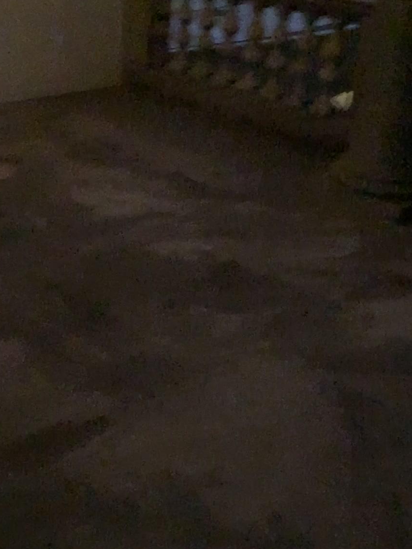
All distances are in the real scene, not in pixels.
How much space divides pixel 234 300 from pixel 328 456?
963mm

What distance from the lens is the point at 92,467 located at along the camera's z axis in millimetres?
2187

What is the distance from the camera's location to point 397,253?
3.70 meters

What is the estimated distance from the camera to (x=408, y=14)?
151 inches

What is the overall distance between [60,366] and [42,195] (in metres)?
1.54

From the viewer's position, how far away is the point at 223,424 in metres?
2.42

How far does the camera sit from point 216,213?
3937 millimetres

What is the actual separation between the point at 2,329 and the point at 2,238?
77cm

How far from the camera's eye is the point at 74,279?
10.4 ft

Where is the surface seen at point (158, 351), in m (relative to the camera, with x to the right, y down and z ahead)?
(-0.17, 0.27, 2.74)

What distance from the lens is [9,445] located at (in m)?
2.23

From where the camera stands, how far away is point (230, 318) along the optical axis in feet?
9.85

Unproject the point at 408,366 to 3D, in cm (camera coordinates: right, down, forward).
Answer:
(74, 34, 282)

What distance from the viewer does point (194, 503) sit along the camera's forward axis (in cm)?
210

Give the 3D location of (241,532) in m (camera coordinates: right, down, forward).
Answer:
(0.09, 0.67, 2.01)
